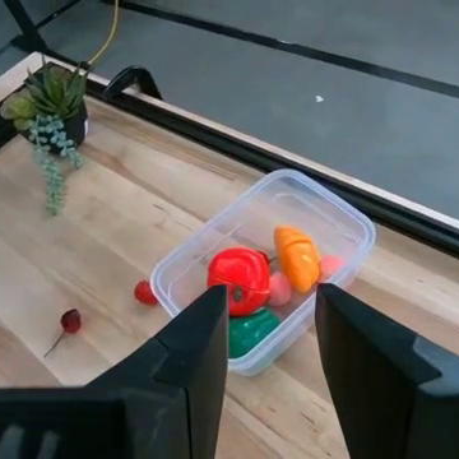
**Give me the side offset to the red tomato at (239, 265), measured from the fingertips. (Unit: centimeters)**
Best guess: 1.0 cm left.

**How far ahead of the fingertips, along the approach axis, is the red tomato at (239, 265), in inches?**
Approx. 9.1 in.

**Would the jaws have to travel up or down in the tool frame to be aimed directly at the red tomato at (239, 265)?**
Move down.

